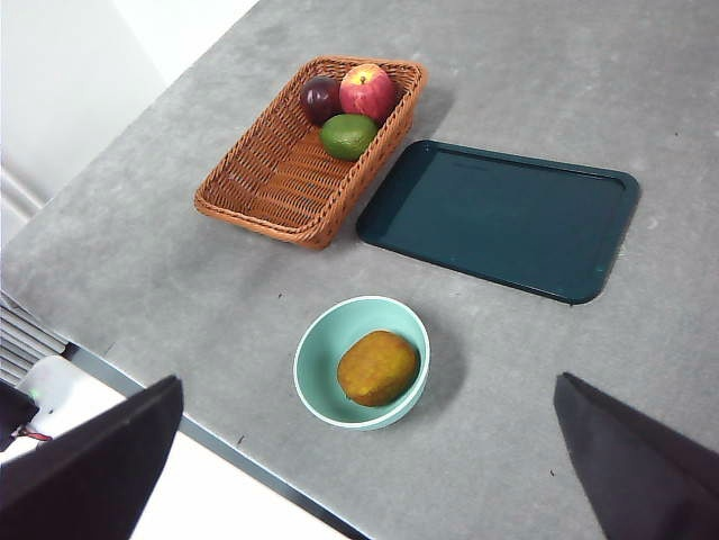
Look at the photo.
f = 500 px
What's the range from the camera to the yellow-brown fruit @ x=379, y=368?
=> approx. 432 mm
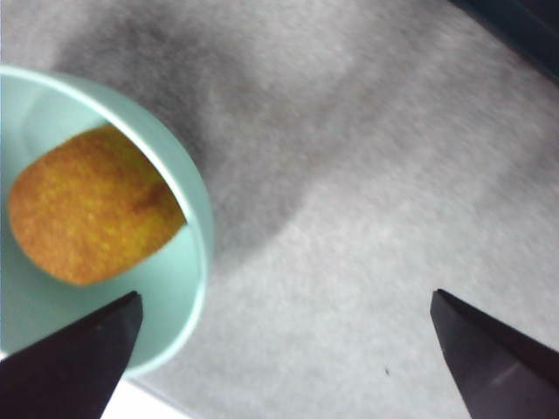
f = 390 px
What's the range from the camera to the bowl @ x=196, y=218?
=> approx. 128 mm
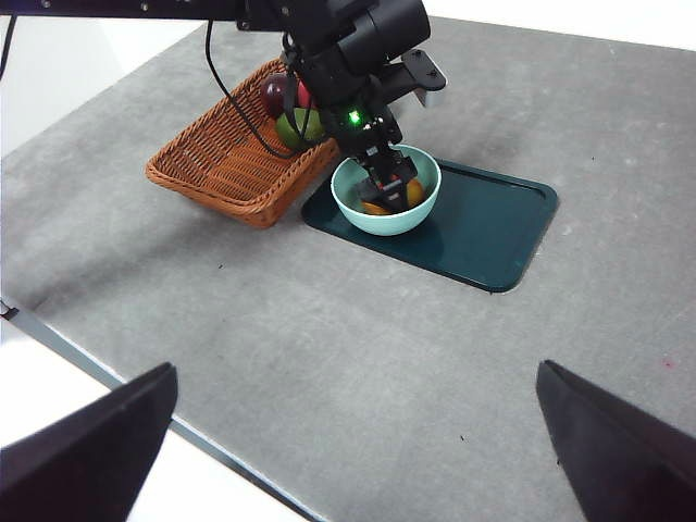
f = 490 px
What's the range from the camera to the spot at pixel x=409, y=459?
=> approx. 398 mm
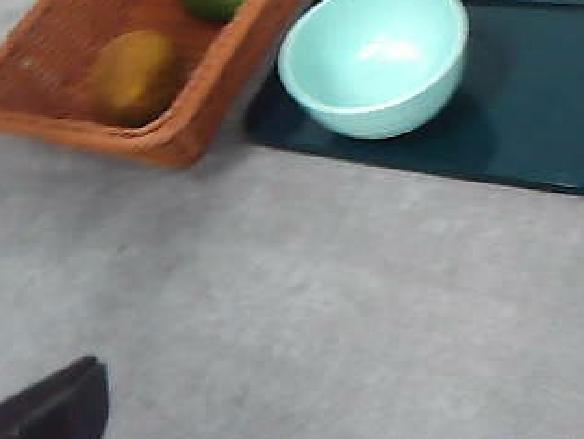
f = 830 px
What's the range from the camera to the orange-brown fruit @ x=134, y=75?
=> approx. 589 mm
